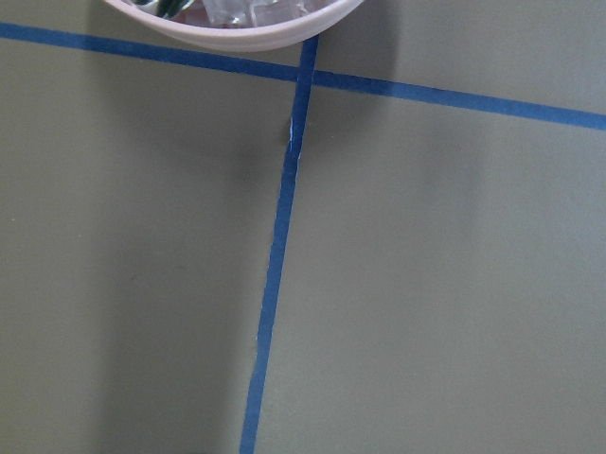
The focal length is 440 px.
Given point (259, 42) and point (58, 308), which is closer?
point (259, 42)

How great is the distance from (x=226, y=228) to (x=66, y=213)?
0.355 ft

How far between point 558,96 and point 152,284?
11.86 inches

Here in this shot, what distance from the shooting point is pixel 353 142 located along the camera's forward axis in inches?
11.57

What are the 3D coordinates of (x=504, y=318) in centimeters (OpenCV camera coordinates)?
(13.6, 6.3, 29.8)

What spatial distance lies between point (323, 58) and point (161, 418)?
26.8 cm

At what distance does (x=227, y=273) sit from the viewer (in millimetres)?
296

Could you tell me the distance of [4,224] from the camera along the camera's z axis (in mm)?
295

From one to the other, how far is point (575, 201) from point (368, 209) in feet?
0.46

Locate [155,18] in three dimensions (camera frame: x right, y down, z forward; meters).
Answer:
(-0.069, -0.097, 0.204)

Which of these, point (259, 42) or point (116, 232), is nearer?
point (259, 42)

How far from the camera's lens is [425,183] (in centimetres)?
29.5

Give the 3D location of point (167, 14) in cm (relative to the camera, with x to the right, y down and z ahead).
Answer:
(-7.3, -11.2, 23.3)

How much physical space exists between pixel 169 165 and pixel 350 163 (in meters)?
0.12

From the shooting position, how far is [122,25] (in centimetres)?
29.1

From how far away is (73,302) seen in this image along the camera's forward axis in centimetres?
29.7

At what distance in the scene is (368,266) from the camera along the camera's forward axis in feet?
0.97

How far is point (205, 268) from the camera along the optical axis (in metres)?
0.30

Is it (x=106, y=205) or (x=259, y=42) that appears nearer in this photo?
(x=259, y=42)

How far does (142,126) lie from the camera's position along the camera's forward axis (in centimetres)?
29.3

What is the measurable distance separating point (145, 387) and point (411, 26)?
0.30 metres
